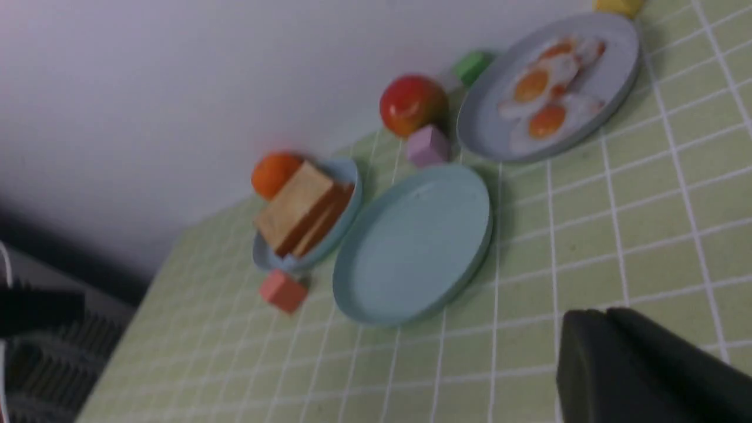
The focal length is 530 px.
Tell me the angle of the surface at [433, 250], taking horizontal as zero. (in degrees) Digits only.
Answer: 2
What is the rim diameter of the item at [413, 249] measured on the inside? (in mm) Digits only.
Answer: 176
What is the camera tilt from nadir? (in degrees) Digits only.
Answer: 58
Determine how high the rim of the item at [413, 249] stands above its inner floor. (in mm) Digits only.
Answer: 16
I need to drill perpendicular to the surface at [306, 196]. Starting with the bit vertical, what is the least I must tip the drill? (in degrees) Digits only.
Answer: 1
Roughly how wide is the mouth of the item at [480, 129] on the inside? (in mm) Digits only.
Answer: 170
